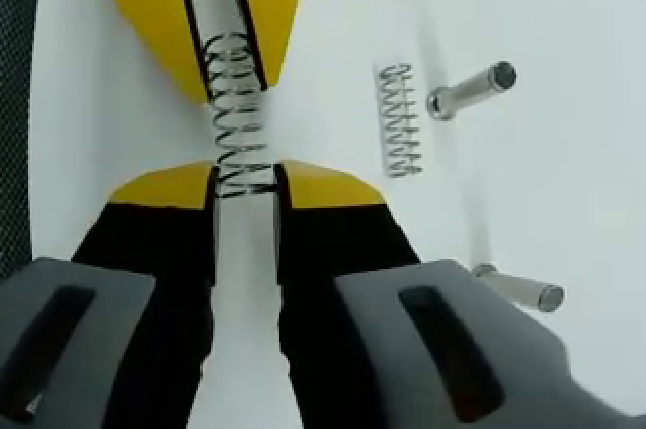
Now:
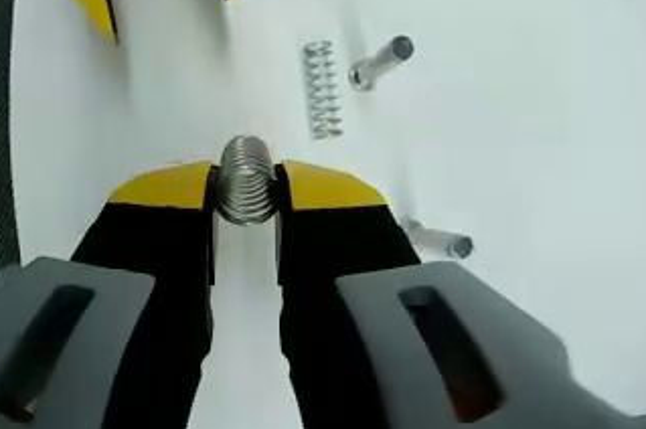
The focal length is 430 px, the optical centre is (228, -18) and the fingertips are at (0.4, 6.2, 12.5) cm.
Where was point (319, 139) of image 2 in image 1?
[395, 177]
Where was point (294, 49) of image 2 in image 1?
[368, 73]
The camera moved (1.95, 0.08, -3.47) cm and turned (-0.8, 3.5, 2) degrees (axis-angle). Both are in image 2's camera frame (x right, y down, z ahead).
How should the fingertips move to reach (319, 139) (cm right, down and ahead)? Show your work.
Match in image 1: (395, 177)
Lens distortion: too large to triangulate
Depth by eye ≈ 21.0 cm
Right of the camera ≈ 4.7 cm
Down from the camera ≈ 8.2 cm
From the fingertips = (right, down, depth) - fingertips = (4.7, 8.2, 21.0) - (0.4, 6.2, 12.5) = (4.3, 2.0, 8.5) cm
Is that point where the fingertips would close? no
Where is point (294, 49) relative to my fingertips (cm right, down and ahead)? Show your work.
Match in image 1: (368, 73)
Lens distortion: too large to triangulate
Depth by eye ≈ 23.2 cm
Right of the camera = (x - centre x) * depth / focal length = (294 - 228) * 23.2 / 430 = 3.6 cm
Down from the camera = (y - centre y) * depth / focal length = (49 - (-18)) * 23.2 / 430 = 3.6 cm
From the fingertips = (right, down, depth) - fingertips = (3.6, 3.6, 23.2) - (0.4, 6.2, 12.5) = (3.2, -2.6, 10.7) cm
Is that point where the fingertips would close? no
